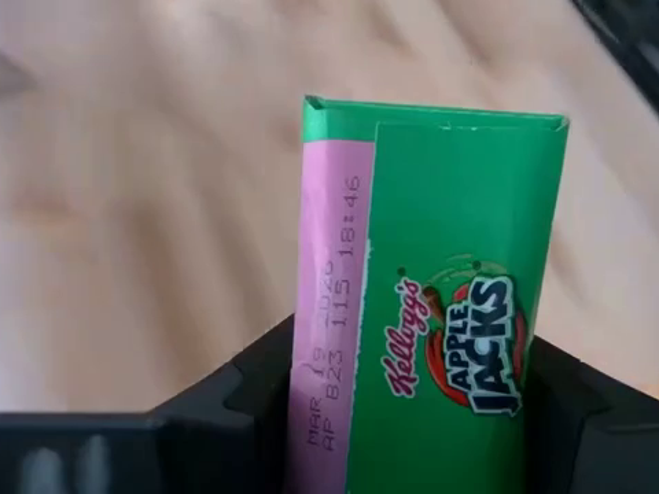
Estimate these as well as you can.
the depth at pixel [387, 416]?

6.5 cm

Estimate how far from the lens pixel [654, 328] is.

28.3 cm

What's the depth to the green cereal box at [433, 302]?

6.4 cm

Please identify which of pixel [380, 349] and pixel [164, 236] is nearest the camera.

Pixel [380, 349]

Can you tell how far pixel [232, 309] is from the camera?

33.6 cm

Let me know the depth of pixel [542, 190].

6.4 cm

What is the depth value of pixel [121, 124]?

40.3 cm

